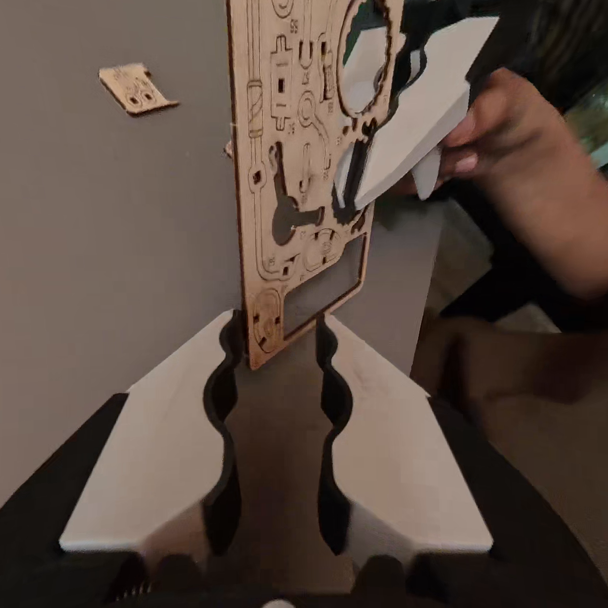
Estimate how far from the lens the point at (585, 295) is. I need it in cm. Maybe 34.6 centimetres.
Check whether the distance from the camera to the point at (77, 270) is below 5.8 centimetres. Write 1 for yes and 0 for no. 0
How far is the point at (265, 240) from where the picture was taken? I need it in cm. 13.7 centimetres, roughly.
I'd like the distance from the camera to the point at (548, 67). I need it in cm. The point at (548, 67) sits about 177.6 centimetres away.
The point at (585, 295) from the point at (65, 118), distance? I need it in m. About 0.379 metres apart.
